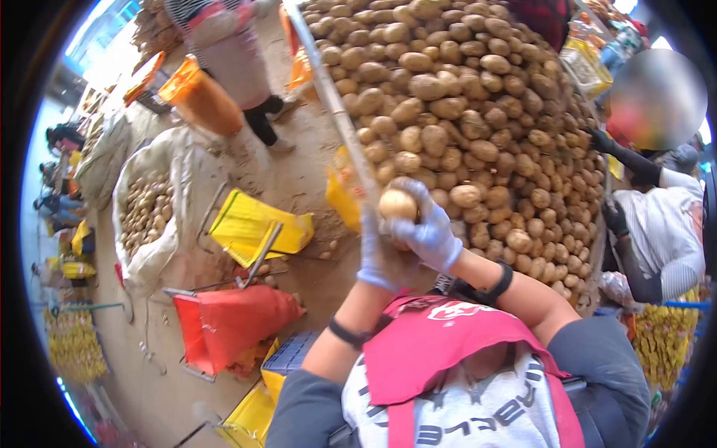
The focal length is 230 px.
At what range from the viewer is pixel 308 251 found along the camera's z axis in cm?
135.3

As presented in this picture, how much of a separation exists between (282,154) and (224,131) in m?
0.592

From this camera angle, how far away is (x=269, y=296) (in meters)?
1.082

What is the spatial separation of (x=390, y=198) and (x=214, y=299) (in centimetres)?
81.0

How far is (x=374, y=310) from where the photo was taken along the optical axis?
31.2 cm

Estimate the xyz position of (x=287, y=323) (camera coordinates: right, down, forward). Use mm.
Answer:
(-481, 567, 1153)

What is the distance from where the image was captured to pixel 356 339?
0.306m

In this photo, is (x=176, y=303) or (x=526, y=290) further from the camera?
(x=176, y=303)

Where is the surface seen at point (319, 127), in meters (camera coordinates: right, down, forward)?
(-0.357, -0.660, 1.445)

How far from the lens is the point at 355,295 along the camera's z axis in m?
0.313

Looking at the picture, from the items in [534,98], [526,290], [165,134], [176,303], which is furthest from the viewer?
[165,134]

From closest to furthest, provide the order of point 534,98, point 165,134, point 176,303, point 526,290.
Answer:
1. point 526,290
2. point 534,98
3. point 176,303
4. point 165,134

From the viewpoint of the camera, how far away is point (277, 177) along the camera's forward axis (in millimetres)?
1421

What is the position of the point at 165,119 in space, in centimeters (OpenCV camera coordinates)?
(-210.3, -106.4, 141.1)

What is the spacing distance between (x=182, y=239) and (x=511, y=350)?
1.247 meters

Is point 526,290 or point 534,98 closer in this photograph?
point 526,290

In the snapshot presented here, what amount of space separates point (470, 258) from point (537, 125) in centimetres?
47.0

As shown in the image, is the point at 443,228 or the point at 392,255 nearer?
the point at 443,228

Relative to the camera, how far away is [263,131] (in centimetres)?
126.6

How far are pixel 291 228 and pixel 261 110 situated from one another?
846mm

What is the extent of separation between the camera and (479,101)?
46.6cm

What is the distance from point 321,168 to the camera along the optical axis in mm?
1445

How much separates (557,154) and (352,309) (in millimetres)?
692
